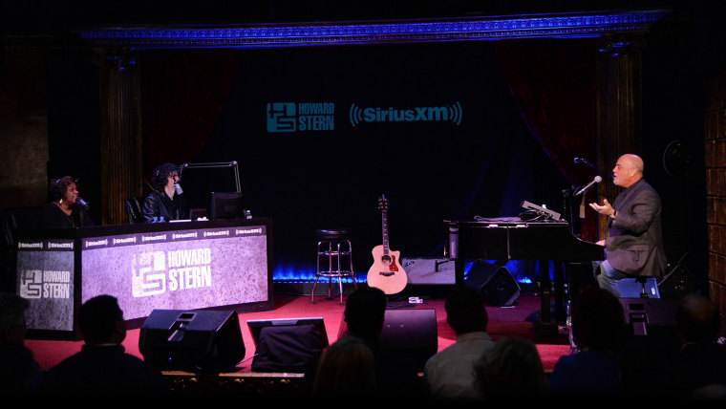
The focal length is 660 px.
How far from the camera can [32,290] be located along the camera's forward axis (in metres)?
6.46

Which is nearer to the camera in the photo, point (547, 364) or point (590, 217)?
point (547, 364)

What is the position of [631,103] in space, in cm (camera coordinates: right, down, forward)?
(329, -123, 807)

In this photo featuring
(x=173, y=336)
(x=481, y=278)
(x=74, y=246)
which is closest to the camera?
(x=173, y=336)

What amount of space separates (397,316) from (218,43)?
5473 mm

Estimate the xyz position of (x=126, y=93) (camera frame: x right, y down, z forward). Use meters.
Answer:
(-3.18, -1.50, 8.88)

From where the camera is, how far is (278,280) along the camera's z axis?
924 centimetres

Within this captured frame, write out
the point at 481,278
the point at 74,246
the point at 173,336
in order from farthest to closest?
the point at 481,278, the point at 74,246, the point at 173,336

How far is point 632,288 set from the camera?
249 inches

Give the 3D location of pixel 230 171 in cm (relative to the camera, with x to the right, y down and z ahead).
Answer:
(-187, -47, 933)

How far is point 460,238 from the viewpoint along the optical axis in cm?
630

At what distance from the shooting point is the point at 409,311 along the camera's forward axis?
4.80m

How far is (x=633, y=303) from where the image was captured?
481 cm

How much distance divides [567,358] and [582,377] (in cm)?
12

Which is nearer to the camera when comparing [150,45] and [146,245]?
[146,245]

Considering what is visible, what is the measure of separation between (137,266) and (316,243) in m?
3.01

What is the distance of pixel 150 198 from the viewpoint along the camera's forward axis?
307 inches

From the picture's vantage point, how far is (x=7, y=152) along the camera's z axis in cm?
916

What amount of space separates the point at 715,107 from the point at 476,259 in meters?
3.16

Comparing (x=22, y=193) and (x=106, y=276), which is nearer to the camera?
(x=106, y=276)

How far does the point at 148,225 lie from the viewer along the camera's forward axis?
6746 mm

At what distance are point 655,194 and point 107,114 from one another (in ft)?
22.4

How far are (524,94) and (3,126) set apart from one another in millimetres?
7115
